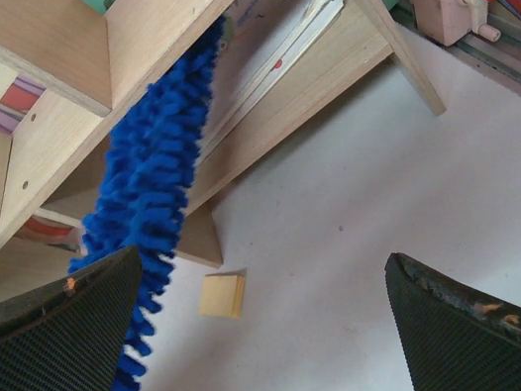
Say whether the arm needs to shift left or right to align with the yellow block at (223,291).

From what I can see, left.

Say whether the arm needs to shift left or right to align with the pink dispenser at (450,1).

From what I can see, right.

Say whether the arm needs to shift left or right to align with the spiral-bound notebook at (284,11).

From what I can see, right.

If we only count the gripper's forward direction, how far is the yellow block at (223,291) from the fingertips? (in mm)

161 millimeters or so.

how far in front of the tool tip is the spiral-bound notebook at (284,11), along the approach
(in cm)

The spiral-bound notebook at (284,11): 29.8 centimeters.

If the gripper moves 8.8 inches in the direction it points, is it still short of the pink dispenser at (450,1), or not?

yes

